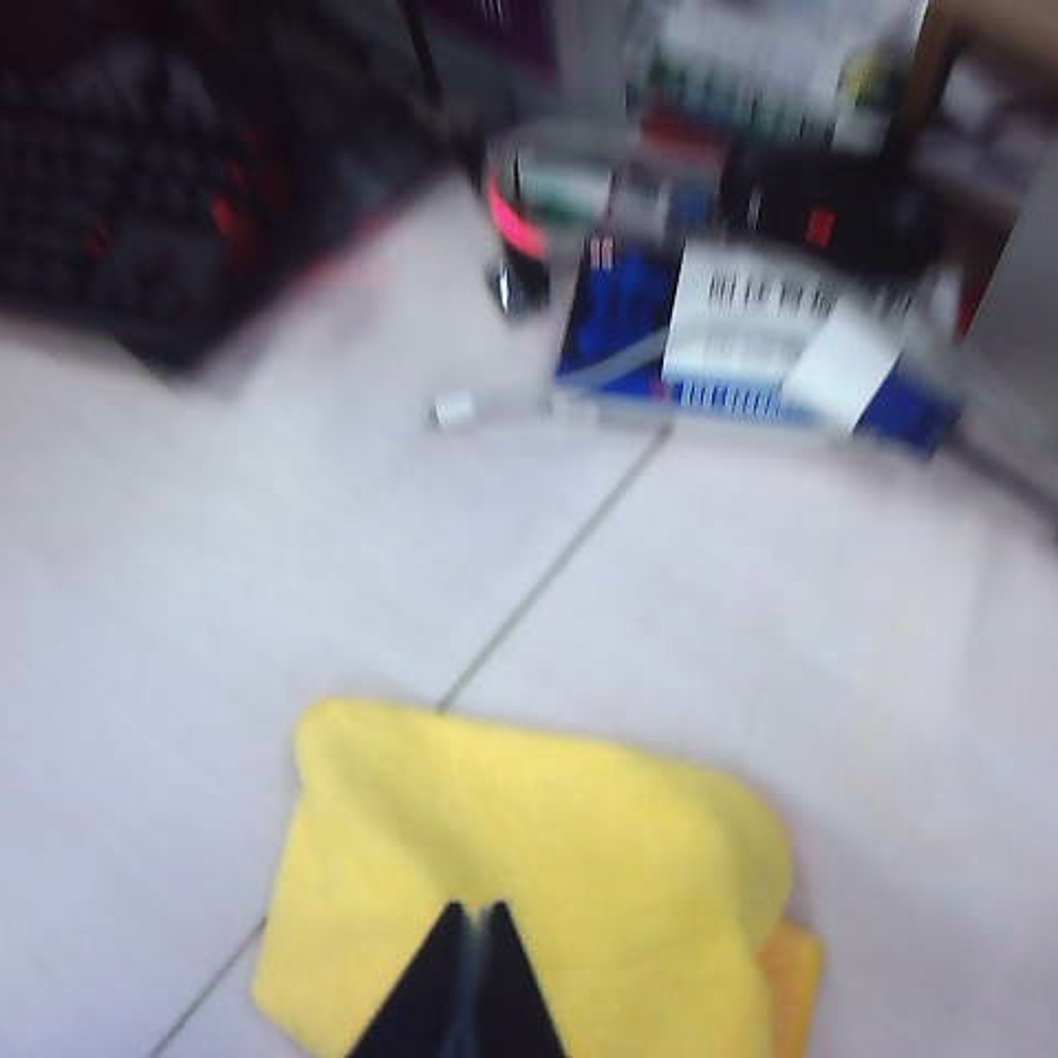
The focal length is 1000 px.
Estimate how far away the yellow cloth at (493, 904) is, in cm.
41.0
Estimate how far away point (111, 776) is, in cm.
46.3
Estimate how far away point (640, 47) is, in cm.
52.0
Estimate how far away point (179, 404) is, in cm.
54.7
